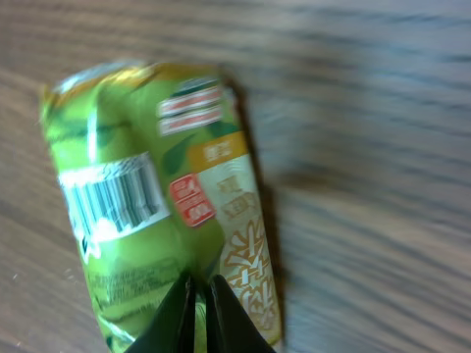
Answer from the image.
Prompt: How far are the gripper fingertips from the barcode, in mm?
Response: approx. 36 mm

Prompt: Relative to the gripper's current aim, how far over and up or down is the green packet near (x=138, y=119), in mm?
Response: left: 17 mm, up: 48 mm

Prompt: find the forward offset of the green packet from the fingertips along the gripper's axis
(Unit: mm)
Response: approx. 18 mm

